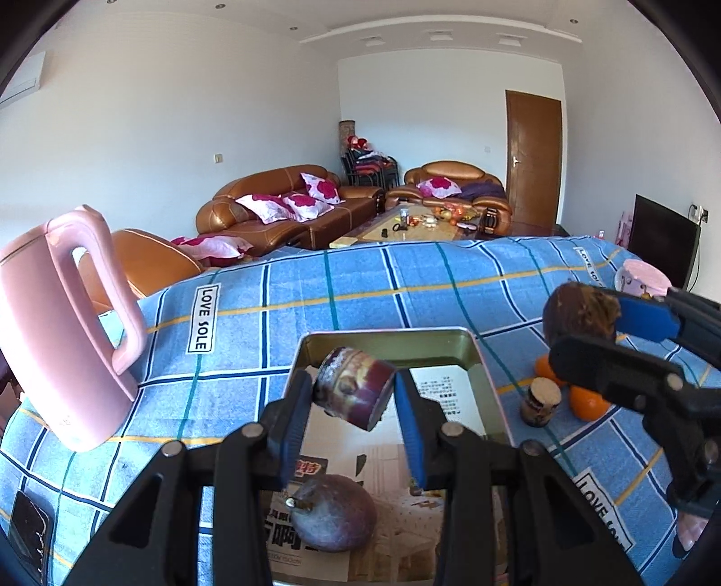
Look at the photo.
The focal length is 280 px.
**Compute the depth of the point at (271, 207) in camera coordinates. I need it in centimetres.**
202.8 cm

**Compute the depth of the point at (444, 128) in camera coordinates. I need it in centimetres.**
320.9 cm

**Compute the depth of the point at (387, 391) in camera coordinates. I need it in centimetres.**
11.3 cm

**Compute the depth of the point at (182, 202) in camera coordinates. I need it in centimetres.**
191.1 cm

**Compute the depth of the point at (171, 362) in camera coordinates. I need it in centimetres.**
26.1 cm

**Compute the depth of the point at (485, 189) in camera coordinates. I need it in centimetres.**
288.6 cm

